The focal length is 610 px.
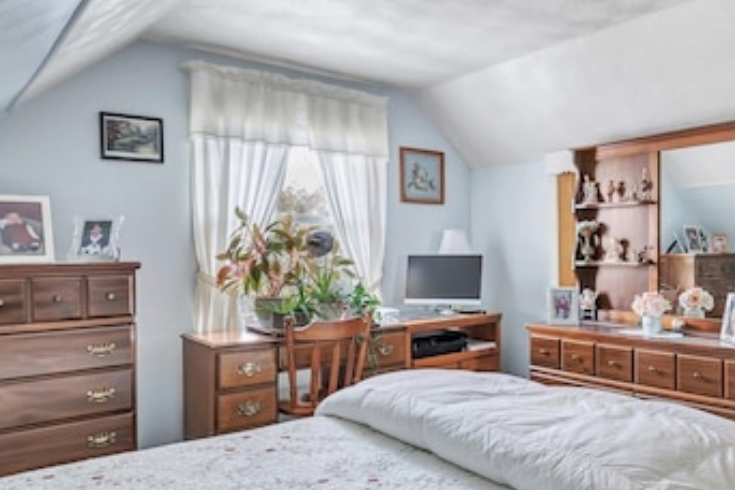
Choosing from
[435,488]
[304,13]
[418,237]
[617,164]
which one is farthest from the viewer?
[418,237]

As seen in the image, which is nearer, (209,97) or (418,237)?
(209,97)

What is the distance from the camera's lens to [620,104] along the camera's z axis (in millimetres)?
3578

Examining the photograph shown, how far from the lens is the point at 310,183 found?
4.15 meters

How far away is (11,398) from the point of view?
2648 mm

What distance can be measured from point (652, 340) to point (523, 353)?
1334 millimetres

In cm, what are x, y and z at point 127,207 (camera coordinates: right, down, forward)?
(-129, -20, 353)

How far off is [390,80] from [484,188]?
115 centimetres

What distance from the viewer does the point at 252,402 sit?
3178mm

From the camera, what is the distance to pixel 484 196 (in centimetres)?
479

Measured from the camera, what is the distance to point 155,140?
11.8 feet

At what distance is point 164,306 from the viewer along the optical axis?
3.59 meters

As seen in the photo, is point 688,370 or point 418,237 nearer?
point 688,370

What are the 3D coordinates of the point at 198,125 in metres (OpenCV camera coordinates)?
(-0.94, -0.68, 3.67)

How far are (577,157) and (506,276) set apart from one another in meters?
1.07

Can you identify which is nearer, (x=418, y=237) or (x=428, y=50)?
(x=428, y=50)

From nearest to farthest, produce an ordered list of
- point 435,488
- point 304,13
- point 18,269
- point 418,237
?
point 435,488, point 18,269, point 304,13, point 418,237

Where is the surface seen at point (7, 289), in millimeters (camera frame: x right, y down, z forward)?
(-1443, 185, 2663)

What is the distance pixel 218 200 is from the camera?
12.3 feet

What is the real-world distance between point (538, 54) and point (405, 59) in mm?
816

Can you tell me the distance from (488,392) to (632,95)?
2.39 meters

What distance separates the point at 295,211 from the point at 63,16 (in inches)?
87.0

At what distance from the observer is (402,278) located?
4.49 metres
